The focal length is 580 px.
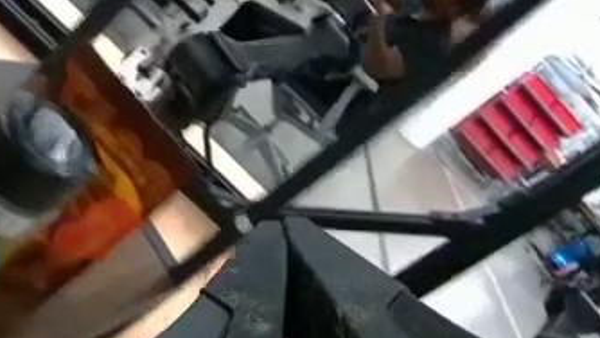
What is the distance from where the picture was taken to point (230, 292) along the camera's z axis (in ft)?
0.243

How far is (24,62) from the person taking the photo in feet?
1.995

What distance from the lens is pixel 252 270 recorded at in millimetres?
81

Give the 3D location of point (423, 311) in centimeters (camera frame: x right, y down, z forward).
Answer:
(1.4, 1.7, 7.1)

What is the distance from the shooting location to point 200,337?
2.46 inches

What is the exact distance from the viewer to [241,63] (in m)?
0.658

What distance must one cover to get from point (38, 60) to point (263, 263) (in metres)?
0.650

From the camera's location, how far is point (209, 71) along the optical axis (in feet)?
2.084

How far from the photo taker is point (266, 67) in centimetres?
71.8

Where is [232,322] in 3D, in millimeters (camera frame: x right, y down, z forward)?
(-8, 17, 66)

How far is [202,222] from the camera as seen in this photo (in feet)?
2.322

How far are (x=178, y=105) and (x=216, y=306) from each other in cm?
61.8

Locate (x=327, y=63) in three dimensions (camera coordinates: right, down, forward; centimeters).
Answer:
(3.7, -14.9, 83.2)

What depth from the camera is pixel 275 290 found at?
0.076m
